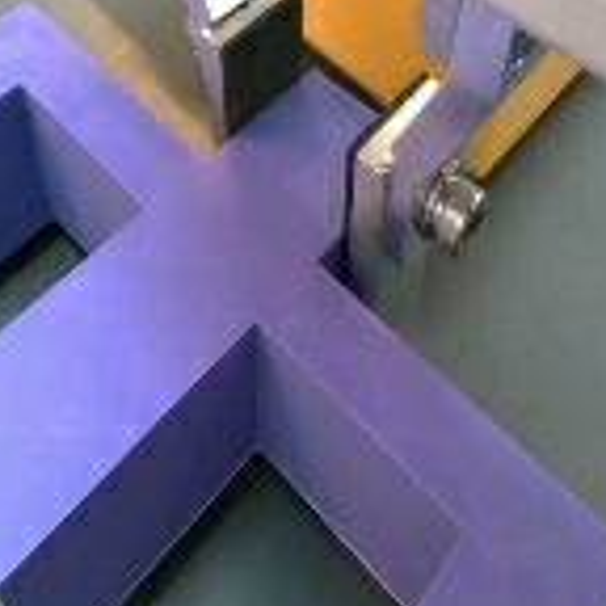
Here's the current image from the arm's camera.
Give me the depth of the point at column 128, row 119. 15.0 cm.
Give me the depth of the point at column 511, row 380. 15.7 cm.
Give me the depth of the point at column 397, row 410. 11.4 cm.
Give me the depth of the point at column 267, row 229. 13.4 cm.
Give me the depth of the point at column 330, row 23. 19.7 cm.
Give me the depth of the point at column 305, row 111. 15.3 cm.
